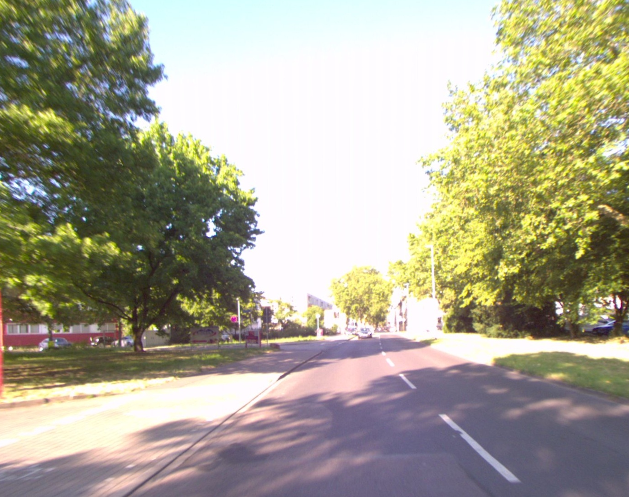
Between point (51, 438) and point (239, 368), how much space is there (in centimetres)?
977

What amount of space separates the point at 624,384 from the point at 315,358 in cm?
1507

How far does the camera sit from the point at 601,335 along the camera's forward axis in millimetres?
28825

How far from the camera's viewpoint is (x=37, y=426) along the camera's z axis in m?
7.28

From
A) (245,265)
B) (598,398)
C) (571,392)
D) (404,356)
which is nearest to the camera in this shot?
(598,398)

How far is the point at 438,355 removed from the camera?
18.8m

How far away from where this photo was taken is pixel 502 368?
44.7ft

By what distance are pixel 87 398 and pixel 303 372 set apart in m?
7.39

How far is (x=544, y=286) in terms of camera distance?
27914mm

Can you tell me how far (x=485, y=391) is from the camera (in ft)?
29.0

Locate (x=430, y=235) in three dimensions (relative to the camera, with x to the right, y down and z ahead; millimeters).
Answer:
(13127, -1315, 46732)

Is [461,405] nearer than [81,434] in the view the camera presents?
No

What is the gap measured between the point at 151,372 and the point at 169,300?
9.23 m

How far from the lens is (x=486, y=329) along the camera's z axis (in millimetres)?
38240

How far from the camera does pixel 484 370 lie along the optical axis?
13.0 meters

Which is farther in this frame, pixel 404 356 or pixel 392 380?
pixel 404 356

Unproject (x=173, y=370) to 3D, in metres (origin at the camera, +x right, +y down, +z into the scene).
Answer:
(-4.91, 4.28, 14.37)

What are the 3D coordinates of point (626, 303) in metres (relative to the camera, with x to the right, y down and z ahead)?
(21.83, 3.78, 27.35)

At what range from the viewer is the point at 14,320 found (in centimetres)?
1103

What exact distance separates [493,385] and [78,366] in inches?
609

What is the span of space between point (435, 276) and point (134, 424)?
120ft

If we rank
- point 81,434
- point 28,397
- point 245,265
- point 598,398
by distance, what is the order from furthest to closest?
point 245,265, point 28,397, point 598,398, point 81,434

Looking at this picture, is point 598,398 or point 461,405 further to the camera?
point 598,398
